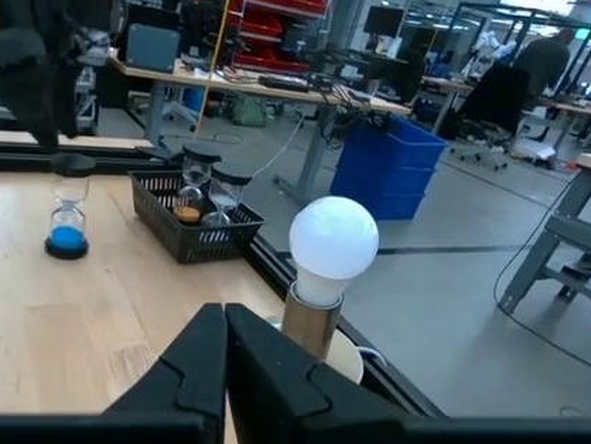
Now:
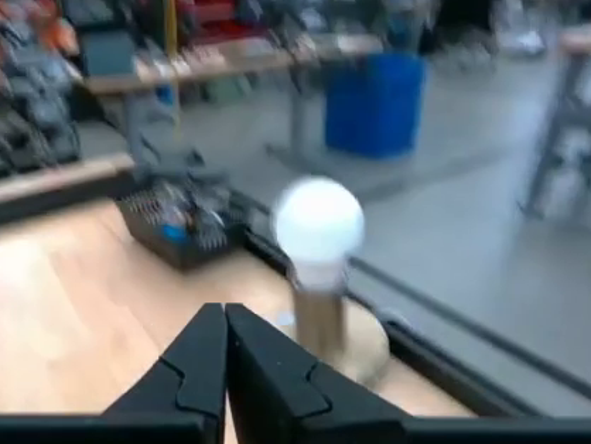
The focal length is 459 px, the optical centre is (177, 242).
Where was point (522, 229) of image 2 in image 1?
[495, 323]
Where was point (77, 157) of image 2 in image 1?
[92, 131]
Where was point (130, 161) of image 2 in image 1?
[150, 145]
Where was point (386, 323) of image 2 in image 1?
[364, 353]
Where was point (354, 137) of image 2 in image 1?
[359, 193]
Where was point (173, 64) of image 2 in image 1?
[210, 73]
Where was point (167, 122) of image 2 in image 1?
[187, 125]
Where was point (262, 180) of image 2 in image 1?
[266, 206]
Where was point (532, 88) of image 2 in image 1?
[537, 195]
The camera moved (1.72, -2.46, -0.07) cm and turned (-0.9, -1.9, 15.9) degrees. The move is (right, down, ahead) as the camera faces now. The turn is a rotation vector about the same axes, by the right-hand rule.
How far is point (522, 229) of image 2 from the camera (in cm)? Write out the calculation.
Same point in image 1: (495, 323)
Lens distortion: small
With the camera's turn undone = (495, 323) rotated by (0.9, 1.9, -15.9) degrees = (527, 223)
Shift in y = 223 − 229 = -6 px, too small to triangulate
Estimated depth ≈ 217.1 cm
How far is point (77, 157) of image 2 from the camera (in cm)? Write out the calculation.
Same point in image 1: (92, 131)
Lens distortion: small
With the camera's turn undone = (92, 131) rotated by (0.9, 1.9, -15.9) degrees = (79, 150)
Shift in y = 150 − 157 = -7 px, too small to triangulate
Estimated depth ≈ 231.8 cm
